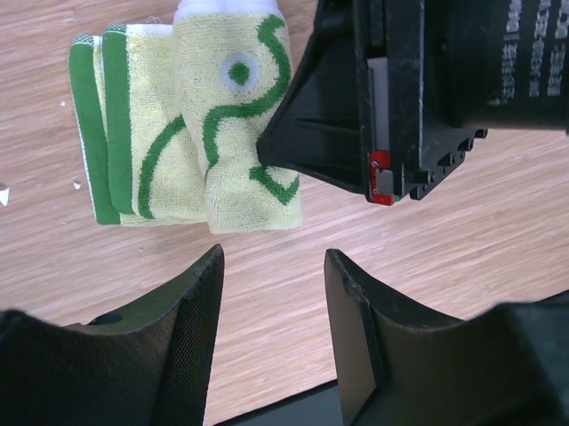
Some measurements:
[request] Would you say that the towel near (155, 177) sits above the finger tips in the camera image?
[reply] yes
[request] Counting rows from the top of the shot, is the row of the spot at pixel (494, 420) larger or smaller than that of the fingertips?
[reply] larger
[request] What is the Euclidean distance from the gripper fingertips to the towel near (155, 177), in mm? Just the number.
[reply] 117
